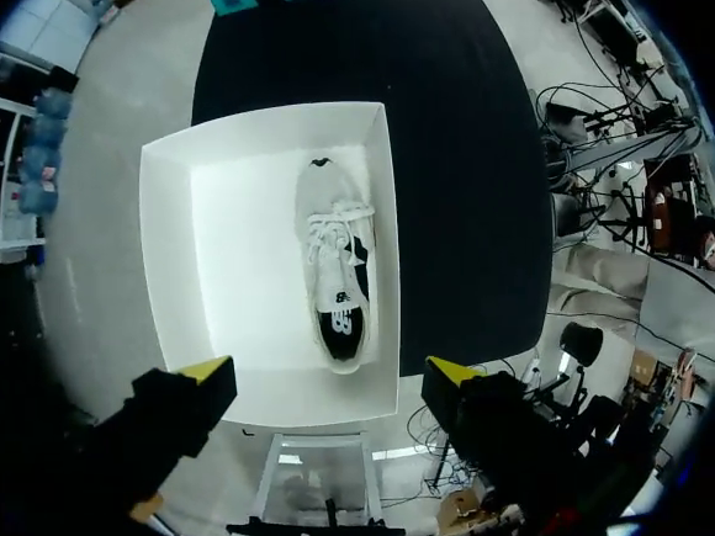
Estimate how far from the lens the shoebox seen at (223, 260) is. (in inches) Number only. 15.9
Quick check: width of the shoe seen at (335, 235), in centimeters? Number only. 8.3
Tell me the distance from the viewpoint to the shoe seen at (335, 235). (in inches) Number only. 12.7
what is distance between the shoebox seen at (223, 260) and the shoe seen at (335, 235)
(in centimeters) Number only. 19.9
